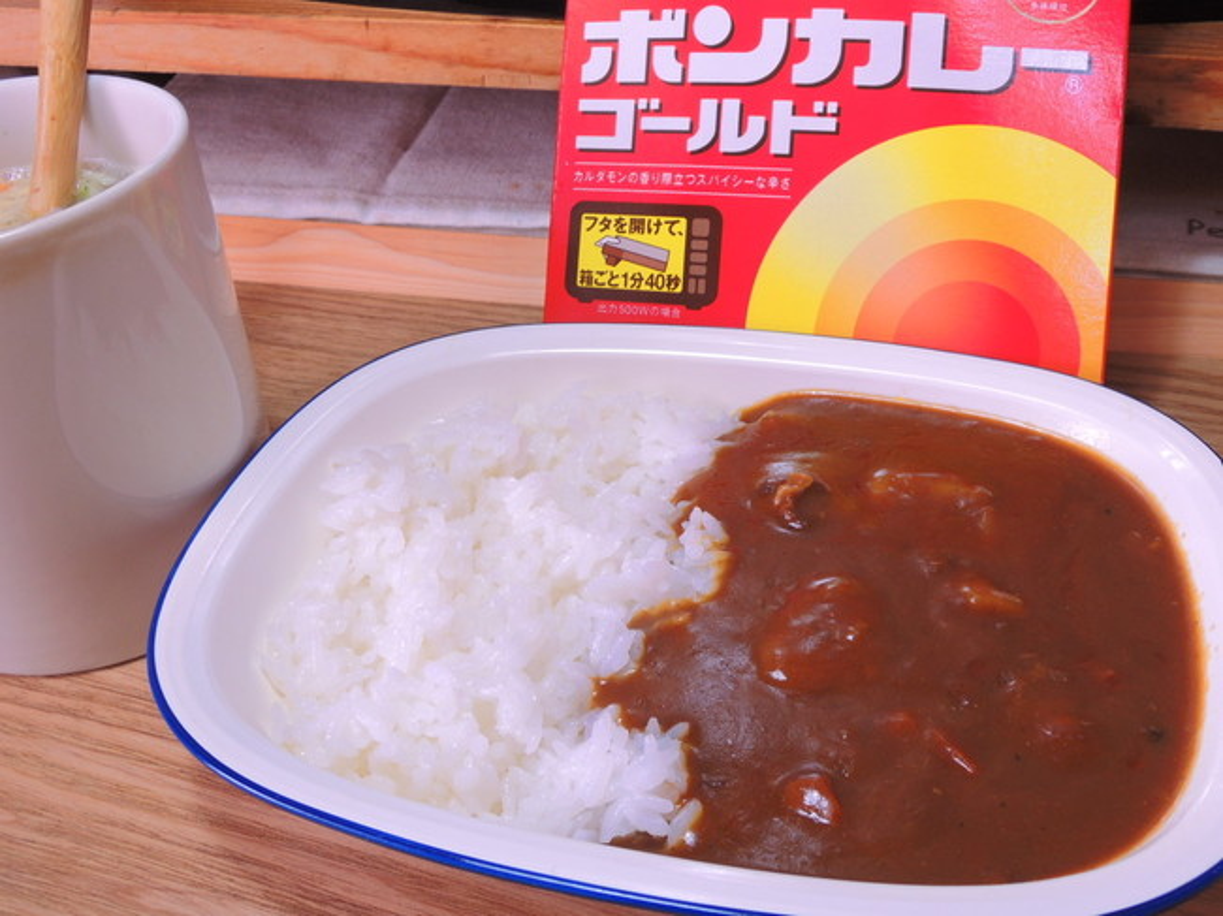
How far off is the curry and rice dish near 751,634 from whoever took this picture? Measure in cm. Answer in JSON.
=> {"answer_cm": 35.8}
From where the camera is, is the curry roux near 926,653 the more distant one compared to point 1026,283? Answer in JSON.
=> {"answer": false}
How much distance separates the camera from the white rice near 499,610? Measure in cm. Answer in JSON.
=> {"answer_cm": 37.7}
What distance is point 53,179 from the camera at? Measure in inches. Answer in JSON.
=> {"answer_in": 14.2}
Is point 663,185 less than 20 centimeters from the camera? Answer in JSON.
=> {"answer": false}
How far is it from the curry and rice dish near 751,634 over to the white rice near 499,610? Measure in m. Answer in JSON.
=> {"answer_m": 0.055}
